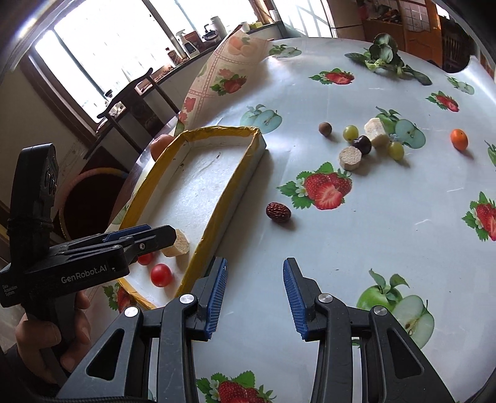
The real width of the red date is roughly 0.03 metres.
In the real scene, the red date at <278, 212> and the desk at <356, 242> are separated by 0.09 metres, point to point.
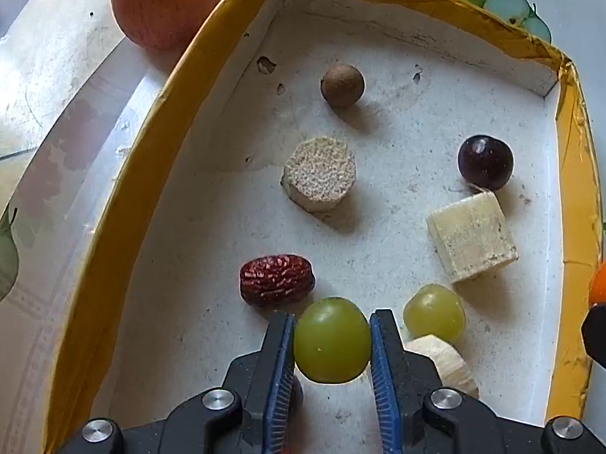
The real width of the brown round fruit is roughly 0.02 metres.
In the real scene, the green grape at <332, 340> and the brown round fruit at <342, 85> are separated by 0.12 metres, point to point.
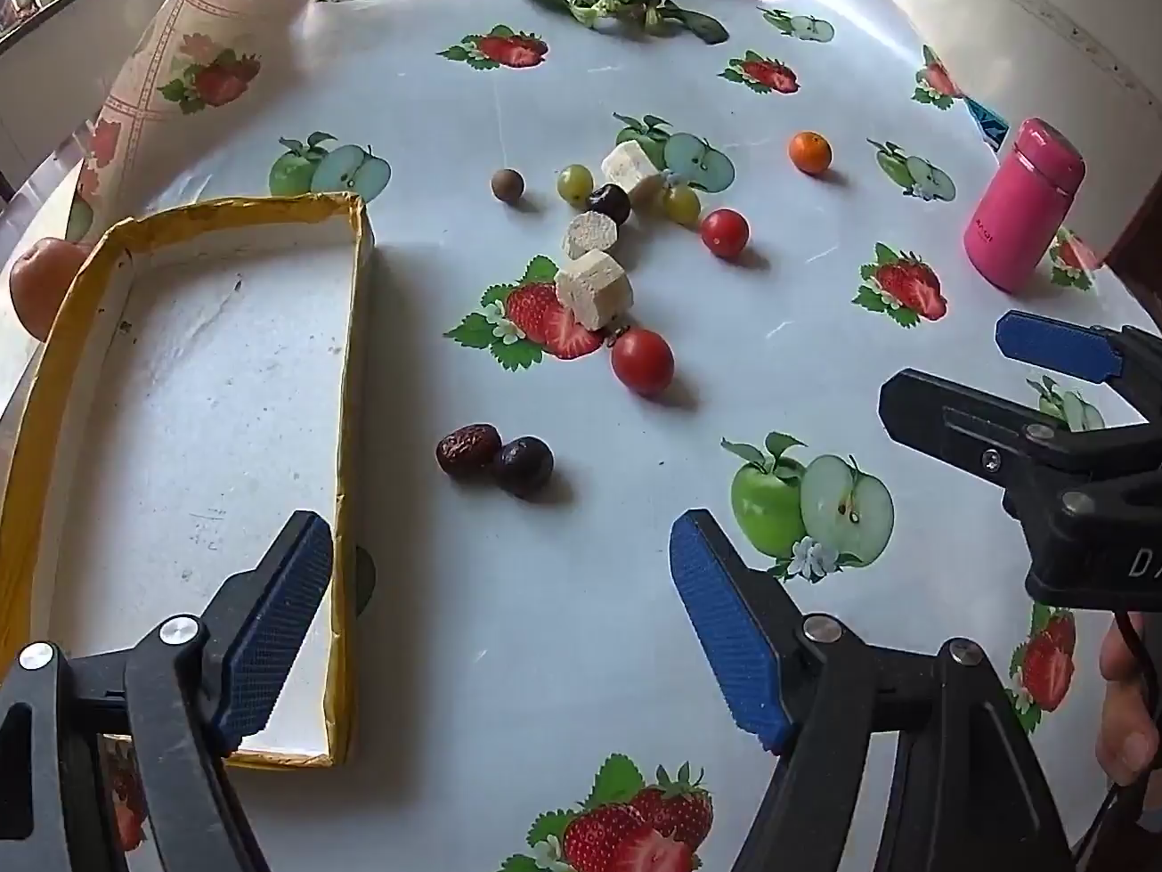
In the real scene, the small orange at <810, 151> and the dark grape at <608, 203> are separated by 0.19 metres, point to point.
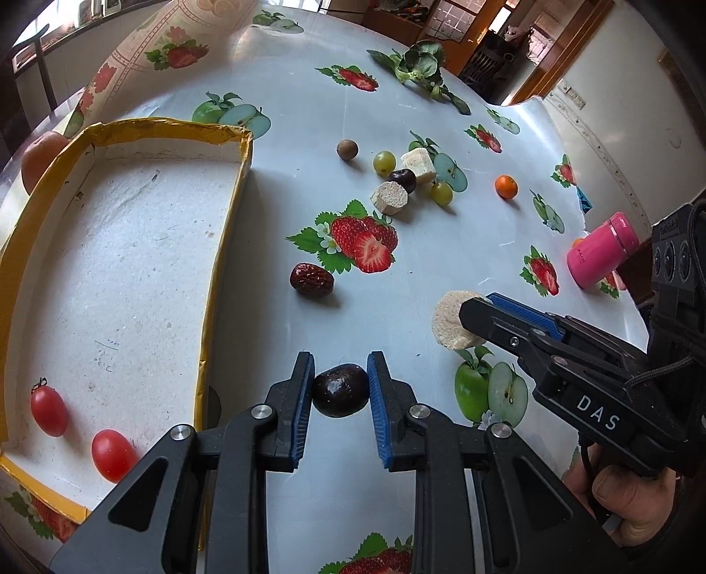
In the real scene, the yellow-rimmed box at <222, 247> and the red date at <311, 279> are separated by 0.06 metres, point to point.
